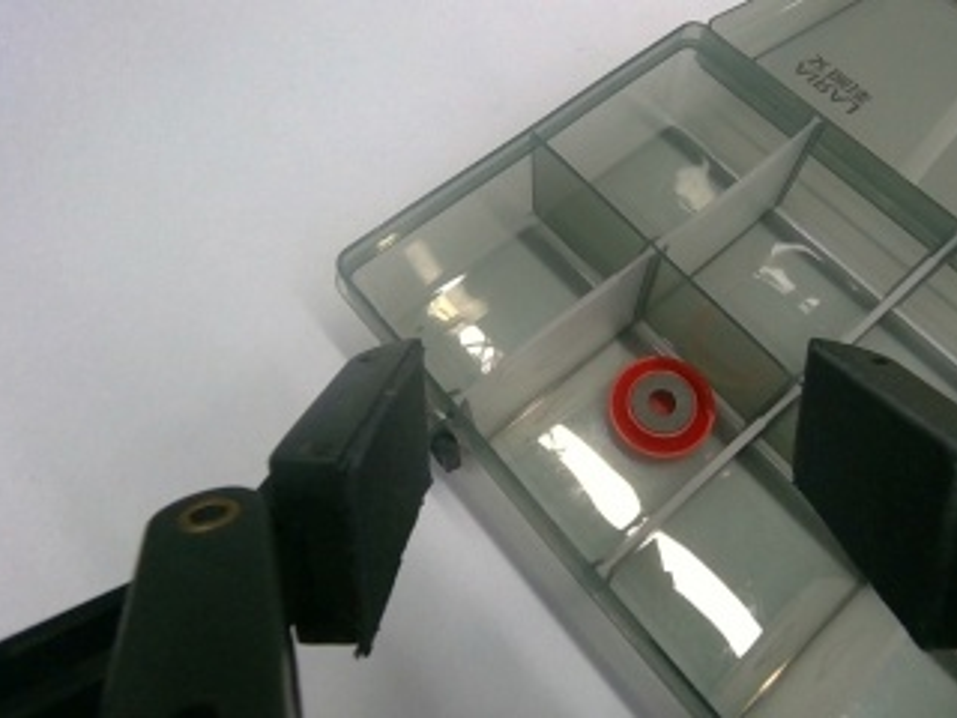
I'm curious how wide the small red wheel is. Measure in metres. Format: JSON
Answer: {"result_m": 0.028}
In this picture, how far from the camera is the small red wheel? Measure in metres. Format: JSON
Answer: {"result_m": 0.183}
